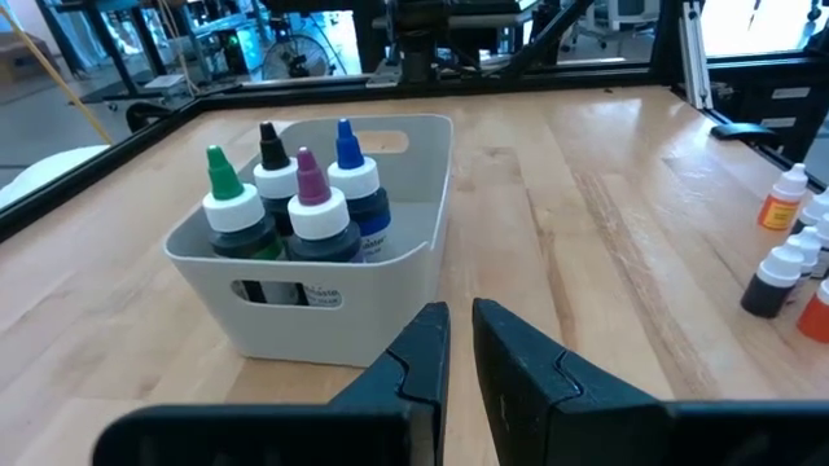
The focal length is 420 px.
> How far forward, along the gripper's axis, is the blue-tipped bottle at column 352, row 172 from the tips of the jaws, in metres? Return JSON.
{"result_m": 0.129}
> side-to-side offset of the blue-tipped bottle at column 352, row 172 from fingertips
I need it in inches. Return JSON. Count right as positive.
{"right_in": -1.8}
